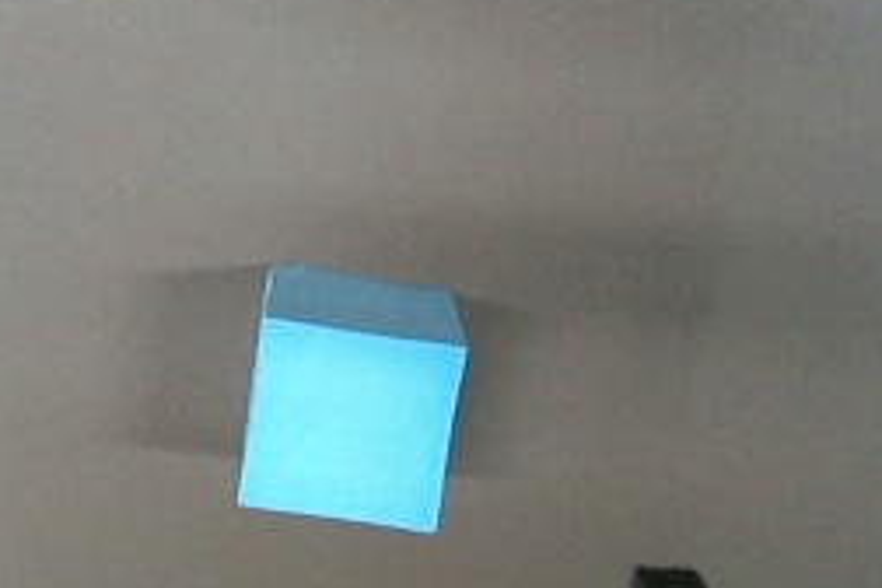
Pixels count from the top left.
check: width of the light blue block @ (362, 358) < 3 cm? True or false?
false
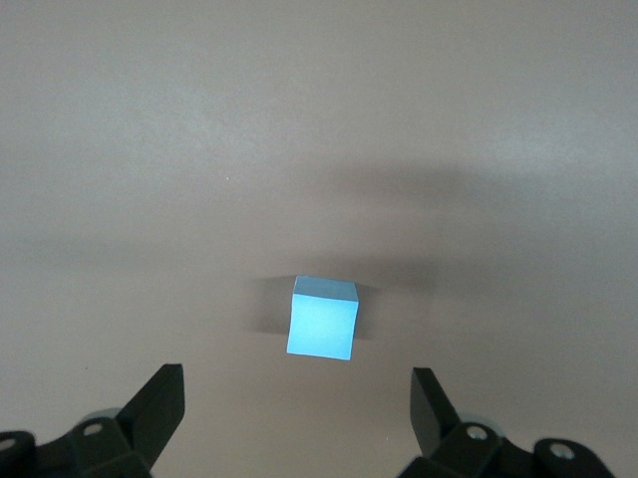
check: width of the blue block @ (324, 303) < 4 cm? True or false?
false
